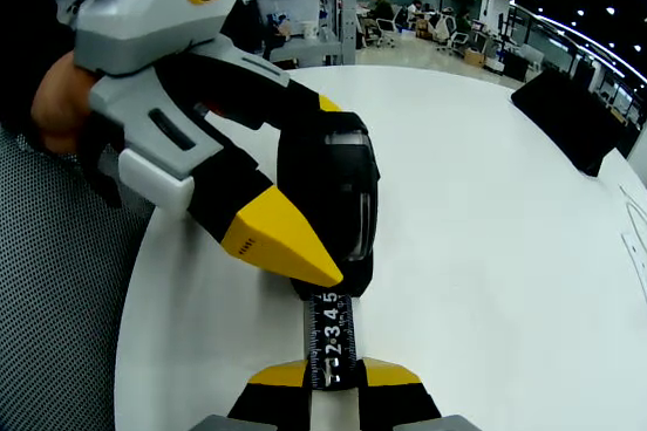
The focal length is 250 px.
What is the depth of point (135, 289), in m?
0.150
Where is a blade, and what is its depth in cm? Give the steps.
Location: (331, 325)
Opposite edges: (308, 343), (354, 339)
Size in pixels = √((354 − 308)² + (343 − 339)²) = 46 px
Physical size ≈ 2.3 cm
Distance = focal length × physical size / size in pixels = 250 × 2.3 / 46 = 12.5 cm
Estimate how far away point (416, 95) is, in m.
0.304
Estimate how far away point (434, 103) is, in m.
0.290
